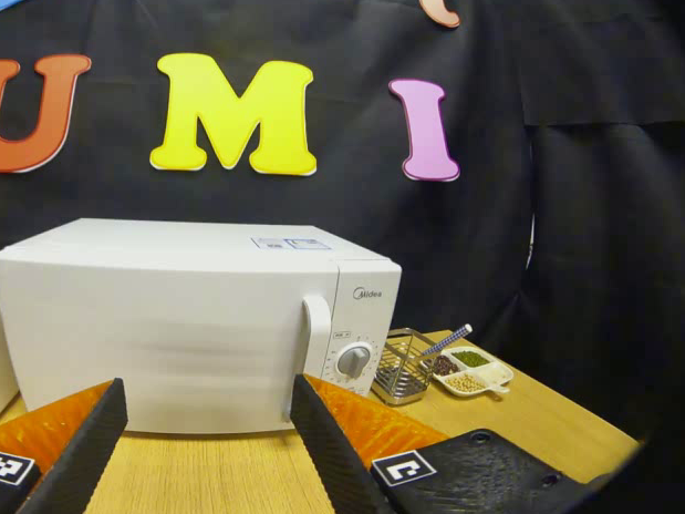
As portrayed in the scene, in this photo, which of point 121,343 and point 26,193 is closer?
point 121,343

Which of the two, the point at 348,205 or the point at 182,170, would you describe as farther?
the point at 348,205

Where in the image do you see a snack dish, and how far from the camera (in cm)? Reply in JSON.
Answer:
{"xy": [473, 371], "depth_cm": 60.4}

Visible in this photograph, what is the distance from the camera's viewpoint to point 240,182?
714 mm

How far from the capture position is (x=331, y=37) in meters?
0.74

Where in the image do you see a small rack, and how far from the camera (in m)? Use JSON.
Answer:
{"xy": [397, 368], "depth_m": 0.527}

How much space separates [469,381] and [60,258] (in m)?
0.63

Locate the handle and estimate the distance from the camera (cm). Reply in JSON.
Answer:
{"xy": [315, 340], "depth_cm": 32.8}

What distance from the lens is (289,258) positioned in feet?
1.15

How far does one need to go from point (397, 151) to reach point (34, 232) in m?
0.87

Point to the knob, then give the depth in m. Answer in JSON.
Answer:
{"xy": [353, 361], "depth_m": 0.375}

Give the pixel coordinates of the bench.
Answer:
[220, 503]

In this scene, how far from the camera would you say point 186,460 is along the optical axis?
11.94 inches

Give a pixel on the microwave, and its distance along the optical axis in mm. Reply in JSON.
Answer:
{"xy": [187, 325], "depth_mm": 297}

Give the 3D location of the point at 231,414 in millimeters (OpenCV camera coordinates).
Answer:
(-107, 202, 347)

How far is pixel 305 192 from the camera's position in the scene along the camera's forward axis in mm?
783

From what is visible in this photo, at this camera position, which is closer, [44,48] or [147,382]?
[147,382]

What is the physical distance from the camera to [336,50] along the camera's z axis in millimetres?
752

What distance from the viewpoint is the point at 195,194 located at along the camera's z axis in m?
0.67

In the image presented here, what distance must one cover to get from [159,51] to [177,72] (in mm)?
75

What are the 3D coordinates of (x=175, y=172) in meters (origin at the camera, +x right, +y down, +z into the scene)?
(-0.334, -0.198, 0.642)

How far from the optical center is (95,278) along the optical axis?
0.25m

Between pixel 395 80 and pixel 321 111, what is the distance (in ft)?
0.82
